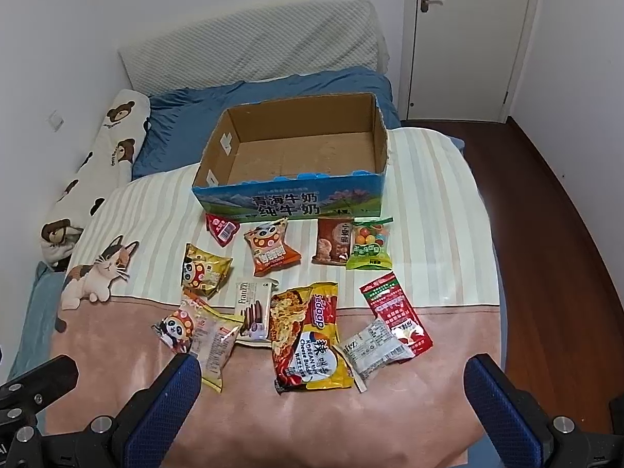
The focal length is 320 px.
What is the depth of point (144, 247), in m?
0.612
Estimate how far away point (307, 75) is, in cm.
158.9
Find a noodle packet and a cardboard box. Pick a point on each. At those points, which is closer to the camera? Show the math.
Noodle packet: pixel (307, 360), depth ≈ 47.6 cm
Cardboard box: pixel (298, 157), depth ≈ 69.9 cm
Comparison: 47.6 < 69.9
Answer: noodle packet
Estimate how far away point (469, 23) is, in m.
1.392
